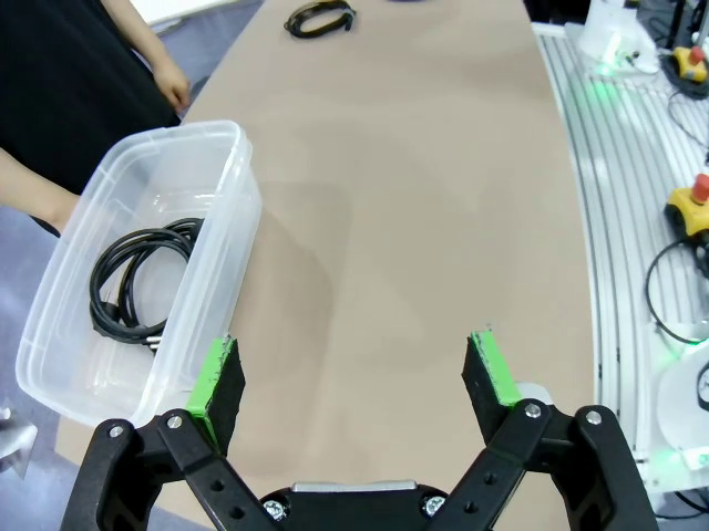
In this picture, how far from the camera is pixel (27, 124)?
The camera is 17.5 in from pixel (27, 124).
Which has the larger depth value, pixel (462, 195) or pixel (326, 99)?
Looks like pixel (326, 99).
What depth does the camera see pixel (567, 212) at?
I'd say 16.1 in.
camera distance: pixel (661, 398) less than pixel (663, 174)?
Yes.
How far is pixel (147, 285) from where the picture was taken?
17.6 in from the camera.
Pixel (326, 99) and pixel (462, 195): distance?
10.6 in
